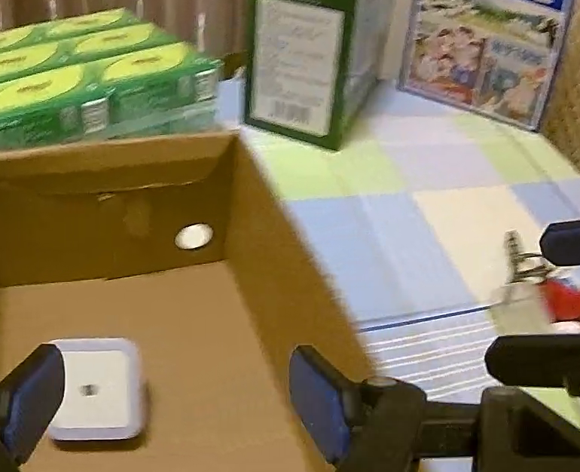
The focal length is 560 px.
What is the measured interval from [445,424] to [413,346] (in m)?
0.367

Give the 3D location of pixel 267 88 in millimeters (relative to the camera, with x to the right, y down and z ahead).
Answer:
(-24, -171, 642)

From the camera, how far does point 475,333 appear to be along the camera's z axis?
465 mm

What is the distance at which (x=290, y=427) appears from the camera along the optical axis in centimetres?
37.1

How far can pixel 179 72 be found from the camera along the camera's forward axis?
56.6 centimetres

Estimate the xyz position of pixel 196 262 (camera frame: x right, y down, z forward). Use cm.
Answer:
(-8.0, 2.3, 47.6)

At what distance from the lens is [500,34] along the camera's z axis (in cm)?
72.3

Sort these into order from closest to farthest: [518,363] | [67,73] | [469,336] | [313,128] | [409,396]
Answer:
[409,396] → [518,363] → [469,336] → [67,73] → [313,128]

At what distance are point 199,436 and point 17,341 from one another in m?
0.157

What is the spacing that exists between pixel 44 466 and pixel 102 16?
1.917 feet

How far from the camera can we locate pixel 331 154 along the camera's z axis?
0.657 meters

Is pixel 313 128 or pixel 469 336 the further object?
pixel 313 128

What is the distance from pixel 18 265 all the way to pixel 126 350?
5.74 inches

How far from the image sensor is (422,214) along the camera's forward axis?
1.930ft

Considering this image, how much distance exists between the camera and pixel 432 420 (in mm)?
92

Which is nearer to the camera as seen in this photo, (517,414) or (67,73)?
(517,414)

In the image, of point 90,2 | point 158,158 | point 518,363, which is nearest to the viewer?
point 518,363

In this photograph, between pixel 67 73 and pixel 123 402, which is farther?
pixel 67 73

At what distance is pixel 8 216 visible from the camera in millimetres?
381

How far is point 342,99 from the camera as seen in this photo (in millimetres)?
619

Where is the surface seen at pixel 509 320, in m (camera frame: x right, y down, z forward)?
(0.202, 0.076, 0.482)

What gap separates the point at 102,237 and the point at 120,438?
160mm

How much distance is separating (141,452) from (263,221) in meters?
0.173
